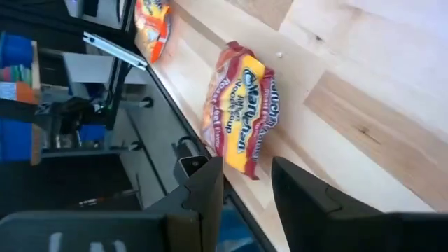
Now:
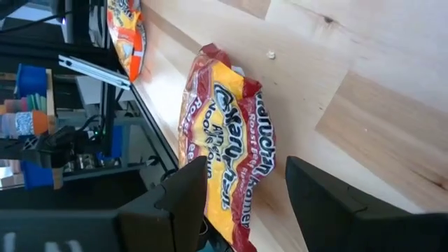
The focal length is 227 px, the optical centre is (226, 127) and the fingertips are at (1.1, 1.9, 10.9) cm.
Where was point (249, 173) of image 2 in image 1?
[261, 125]
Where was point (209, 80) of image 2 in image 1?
[239, 66]
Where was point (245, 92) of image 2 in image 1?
[265, 75]
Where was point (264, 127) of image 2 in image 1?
[274, 97]
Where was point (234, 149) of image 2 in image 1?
[250, 113]
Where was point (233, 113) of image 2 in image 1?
[254, 88]
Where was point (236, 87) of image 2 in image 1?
[259, 72]
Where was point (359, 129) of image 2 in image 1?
[328, 103]
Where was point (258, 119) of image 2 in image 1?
[271, 92]
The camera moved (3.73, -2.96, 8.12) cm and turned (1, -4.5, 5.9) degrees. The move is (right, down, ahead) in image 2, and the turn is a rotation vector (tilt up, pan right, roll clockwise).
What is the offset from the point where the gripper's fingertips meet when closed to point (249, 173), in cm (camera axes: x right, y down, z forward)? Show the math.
Same point in image 1: (261, 125)
Lens distortion: small
With the camera's turn undone = (261, 125) rotated by (-1, 4.5, -5.9) degrees = (279, 124)
Disparity in y = 124 - 173 = -49 px
Pixels from centre = 124 - 127 = -3 px
Depth = (focal length × move down - pixels from centre × move ahead) / disparity = (227 × (-2.96) - (-3) × 8.12) / (-49) = (-671.92 - (-24.36)) / (-49) = -647.56 / (-49) = 13.2 cm
Right of the camera = (x - centre x) × depth / focal length = (249 - 226) × 13.2 / 227 = 1.3 cm
Down from the camera = (y - centre y) × depth / focal length = (173 - 127) × 13.2 / 227 = 2.7 cm
Offset = (right, down, depth) - fingertips = (1.3, 2.7, 13.2) - (1.1, 1.9, 10.9) = (0.2, 0.8, 2.3) cm
Would closing now pinch that exact spot? no
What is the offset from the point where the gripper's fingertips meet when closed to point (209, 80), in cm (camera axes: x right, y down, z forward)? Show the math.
Same point in image 1: (239, 66)
Lens distortion: small
With the camera's turn undone = (239, 66) rotated by (-1, 4.5, -5.9) degrees = (251, 68)
Disparity in x = 251 - 209 = 42 px
Pixels from centre = 251 - 226 = 25 px
Depth = (focal length × move right - pixels from centre × move ahead) / disparity = (227 × 3.73 - 25 × 8.12) / 42 = (846.71 - 203) / 42 = 643.71 / 42 = 15.3 cm
Right of the camera = (x - centre x) × depth / focal length = (209 - 226) × 15.3 / 227 = -1.1 cm
Down from the camera = (y - centre y) × depth / focal length = (80 - 127) × 15.3 / 227 = -3.2 cm
Offset = (right, down, depth) - fingertips = (-1.1, -3.2, 15.3) - (1.1, 1.9, 10.9) = (-2.2, -5.1, 4.4) cm
Would closing now pinch that exact spot? no
